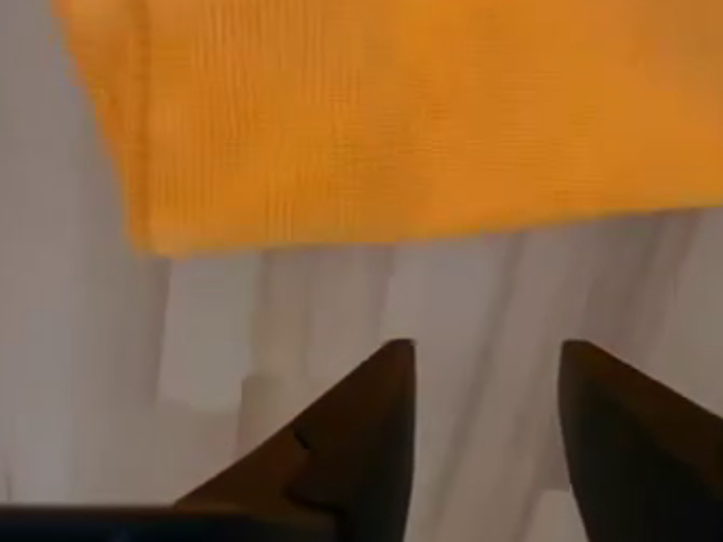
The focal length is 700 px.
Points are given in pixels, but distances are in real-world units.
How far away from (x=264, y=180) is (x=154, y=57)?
0.112 feet

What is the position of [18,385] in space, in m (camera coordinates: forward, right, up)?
(0.191, -0.088, -0.029)

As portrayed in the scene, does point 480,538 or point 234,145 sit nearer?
point 234,145

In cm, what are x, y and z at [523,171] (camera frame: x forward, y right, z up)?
(16.5, 3.9, 2.4)

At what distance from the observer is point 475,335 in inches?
7.55

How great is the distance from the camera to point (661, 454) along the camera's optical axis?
0.067 m

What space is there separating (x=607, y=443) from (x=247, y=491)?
0.043 metres

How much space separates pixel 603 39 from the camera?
0.509 feet

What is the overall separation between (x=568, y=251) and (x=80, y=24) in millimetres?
126

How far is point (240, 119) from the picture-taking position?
6.16 inches

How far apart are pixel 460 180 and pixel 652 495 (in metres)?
0.106

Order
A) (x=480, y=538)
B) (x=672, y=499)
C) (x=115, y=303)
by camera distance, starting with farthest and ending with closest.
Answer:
(x=480, y=538) > (x=115, y=303) > (x=672, y=499)

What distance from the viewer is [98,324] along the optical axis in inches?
7.30

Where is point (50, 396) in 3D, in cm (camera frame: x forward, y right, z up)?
(19.3, -8.1, -3.3)

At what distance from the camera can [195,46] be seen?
15.1cm

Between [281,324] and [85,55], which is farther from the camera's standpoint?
[281,324]

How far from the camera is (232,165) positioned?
159 mm

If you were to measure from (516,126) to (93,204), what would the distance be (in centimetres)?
10.2

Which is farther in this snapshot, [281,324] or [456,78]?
[281,324]

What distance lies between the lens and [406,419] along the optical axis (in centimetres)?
8.5

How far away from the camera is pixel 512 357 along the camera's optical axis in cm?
19.5

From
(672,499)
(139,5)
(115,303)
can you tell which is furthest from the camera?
(115,303)

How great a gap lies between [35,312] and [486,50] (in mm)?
128
